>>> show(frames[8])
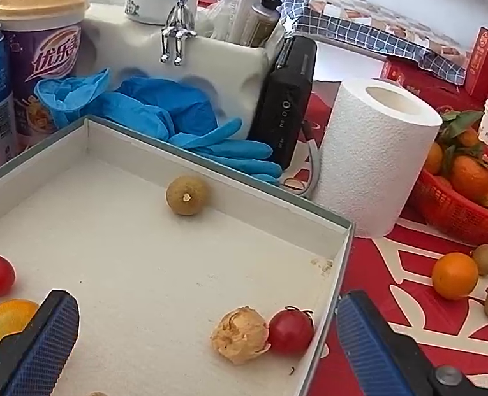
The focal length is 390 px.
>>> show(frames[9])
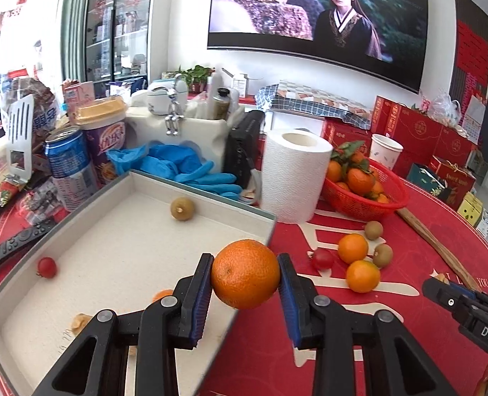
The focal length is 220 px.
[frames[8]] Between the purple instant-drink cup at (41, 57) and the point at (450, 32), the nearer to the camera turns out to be the purple instant-drink cup at (41, 57).
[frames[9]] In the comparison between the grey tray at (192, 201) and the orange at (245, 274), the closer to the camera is the orange.
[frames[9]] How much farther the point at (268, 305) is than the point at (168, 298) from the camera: 9.9 cm.
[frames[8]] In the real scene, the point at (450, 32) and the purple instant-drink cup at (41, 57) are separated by 191.4 cm, point to point.
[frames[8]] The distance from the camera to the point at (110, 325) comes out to 18.3 cm.
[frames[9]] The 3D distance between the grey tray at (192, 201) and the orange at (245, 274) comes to 17.3 cm.
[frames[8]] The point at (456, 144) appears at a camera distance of 30.6 cm.
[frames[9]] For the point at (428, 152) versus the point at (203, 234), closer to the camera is the point at (203, 234).
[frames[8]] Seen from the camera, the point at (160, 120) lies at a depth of 28.6 cm.
